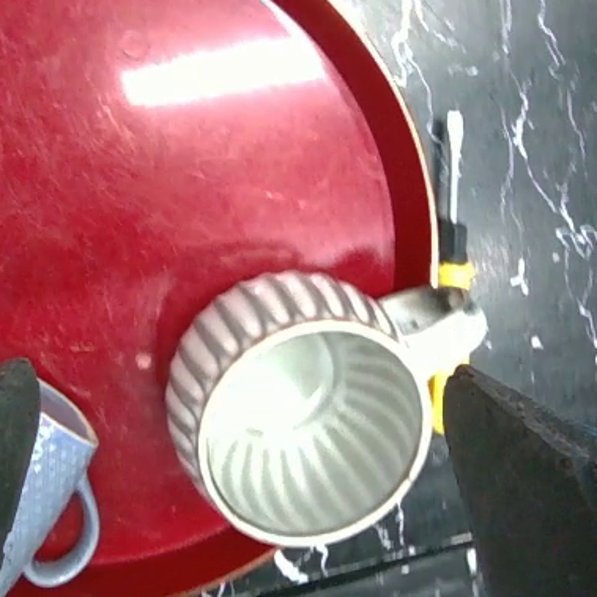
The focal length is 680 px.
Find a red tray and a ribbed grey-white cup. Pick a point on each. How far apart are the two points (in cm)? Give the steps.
Red tray: pixel (46, 117), depth ≈ 28.2 cm
Ribbed grey-white cup: pixel (304, 364), depth ≈ 30.5 cm
Difference in the image plane ≈ 15.1 cm
Depth difference = 30.5 − 28.2 = 2.3 cm
Straight-line distance = √(difference in the image plane² + depth difference²) = √(15.1² + 2.3²) = 15.3 cm
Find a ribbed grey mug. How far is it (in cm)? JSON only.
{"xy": [63, 438], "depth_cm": 25.7}
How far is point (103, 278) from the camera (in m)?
0.297
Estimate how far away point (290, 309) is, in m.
0.241
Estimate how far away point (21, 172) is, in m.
0.285
